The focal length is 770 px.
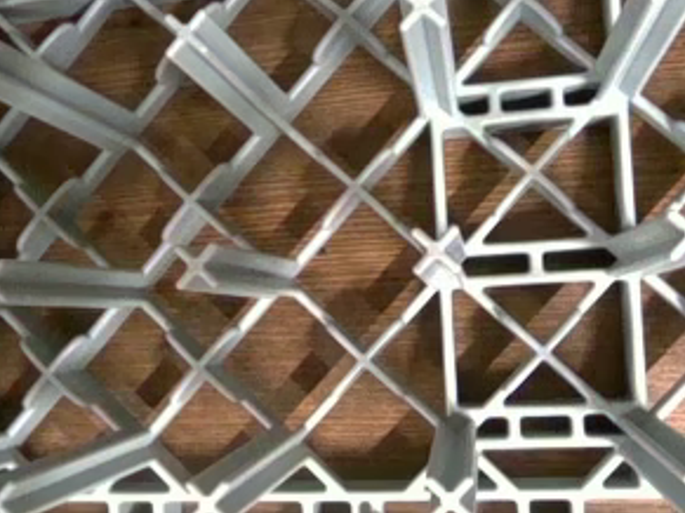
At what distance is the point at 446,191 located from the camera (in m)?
0.24

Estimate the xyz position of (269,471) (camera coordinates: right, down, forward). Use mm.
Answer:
(-20, 58, 202)

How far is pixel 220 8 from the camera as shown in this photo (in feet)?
0.84

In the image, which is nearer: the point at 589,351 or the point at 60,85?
the point at 60,85

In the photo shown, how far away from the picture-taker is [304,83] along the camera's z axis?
247mm

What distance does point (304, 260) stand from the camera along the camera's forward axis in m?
0.24

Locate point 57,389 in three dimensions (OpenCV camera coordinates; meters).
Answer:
(-0.097, 0.046, 0.257)

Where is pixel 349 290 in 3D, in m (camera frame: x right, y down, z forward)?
(0.002, 0.012, 0.260)

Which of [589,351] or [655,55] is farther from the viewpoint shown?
[589,351]

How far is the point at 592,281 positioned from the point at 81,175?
0.586 feet

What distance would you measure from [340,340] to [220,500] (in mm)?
78

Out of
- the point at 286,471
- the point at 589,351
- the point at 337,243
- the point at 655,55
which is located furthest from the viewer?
the point at 337,243

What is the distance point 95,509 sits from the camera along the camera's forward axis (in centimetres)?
26.8

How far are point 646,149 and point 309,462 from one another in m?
0.14

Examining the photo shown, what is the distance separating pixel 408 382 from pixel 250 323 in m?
0.06

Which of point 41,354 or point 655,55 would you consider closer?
point 655,55

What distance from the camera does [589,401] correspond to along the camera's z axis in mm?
227

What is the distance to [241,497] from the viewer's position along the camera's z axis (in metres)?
0.18

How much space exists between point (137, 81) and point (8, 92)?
0.283 ft

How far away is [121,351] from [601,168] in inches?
6.89

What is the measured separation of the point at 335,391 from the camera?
240 mm

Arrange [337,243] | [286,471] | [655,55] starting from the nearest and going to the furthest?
[655,55] < [286,471] < [337,243]

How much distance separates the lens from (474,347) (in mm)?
248
